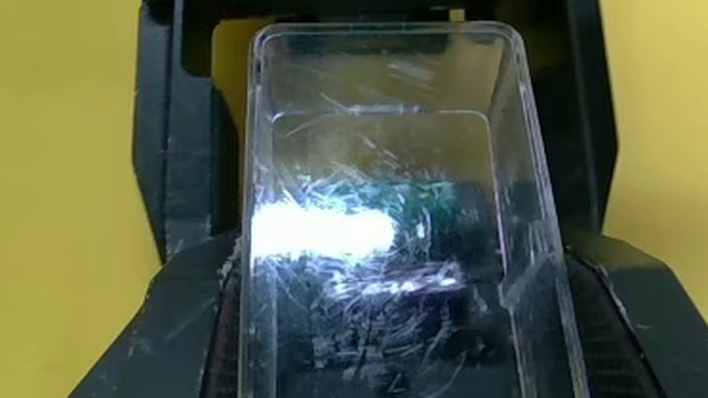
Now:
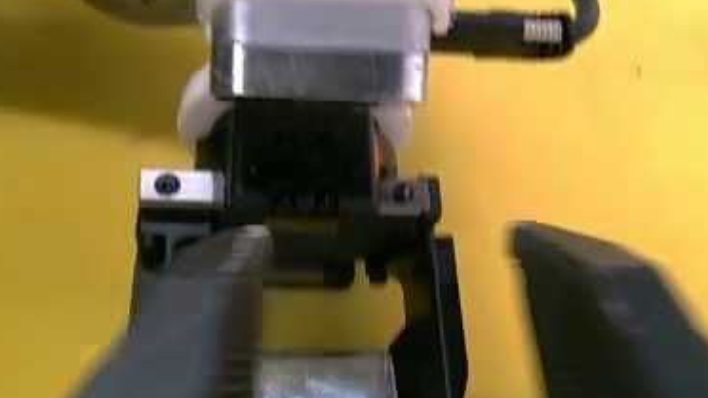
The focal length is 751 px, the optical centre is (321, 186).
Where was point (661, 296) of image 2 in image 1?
on the gripper
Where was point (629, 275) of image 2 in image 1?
on the gripper
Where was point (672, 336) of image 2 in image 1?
on the gripper
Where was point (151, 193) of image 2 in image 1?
out of view
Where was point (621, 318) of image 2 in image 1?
on the gripper
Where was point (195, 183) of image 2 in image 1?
out of view
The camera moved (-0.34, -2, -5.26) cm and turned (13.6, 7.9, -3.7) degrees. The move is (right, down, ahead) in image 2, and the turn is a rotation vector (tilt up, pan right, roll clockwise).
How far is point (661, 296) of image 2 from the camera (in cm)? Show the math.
Match in image 1: it moves with the camera, so can't triangulate
Depth ≈ 7.5 cm
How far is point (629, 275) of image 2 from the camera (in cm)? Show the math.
Match in image 1: it moves with the camera, so can't triangulate
Depth ≈ 7.8 cm
